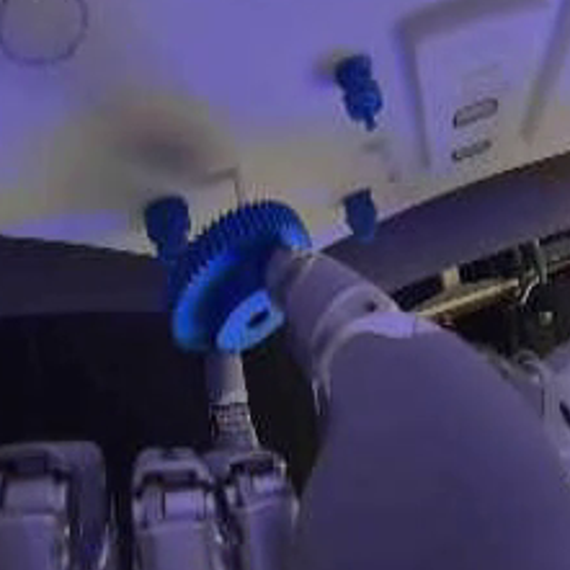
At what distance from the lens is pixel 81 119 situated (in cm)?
10.6

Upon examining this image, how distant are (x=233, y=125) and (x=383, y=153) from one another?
0.293 ft

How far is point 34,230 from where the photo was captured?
13.7 cm

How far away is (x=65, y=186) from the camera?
0.13 m

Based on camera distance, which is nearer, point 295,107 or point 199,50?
point 199,50

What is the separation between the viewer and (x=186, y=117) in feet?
0.42

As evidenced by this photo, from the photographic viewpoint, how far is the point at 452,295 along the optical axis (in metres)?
1.51

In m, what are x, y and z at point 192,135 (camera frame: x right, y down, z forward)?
(-0.037, -0.049, 0.136)

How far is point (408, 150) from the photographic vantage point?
191 mm

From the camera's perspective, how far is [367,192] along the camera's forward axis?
0.23m

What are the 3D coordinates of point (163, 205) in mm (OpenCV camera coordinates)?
(-57, -32, 164)

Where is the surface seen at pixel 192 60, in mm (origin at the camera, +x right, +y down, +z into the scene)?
(-30, -58, 106)

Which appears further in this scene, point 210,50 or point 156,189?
point 156,189

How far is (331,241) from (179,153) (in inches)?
6.93

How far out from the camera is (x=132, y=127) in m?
0.12

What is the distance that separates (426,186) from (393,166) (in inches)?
2.04

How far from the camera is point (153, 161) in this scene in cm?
14.1

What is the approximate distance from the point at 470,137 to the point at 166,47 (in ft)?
0.51

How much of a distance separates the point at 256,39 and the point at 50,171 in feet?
0.27
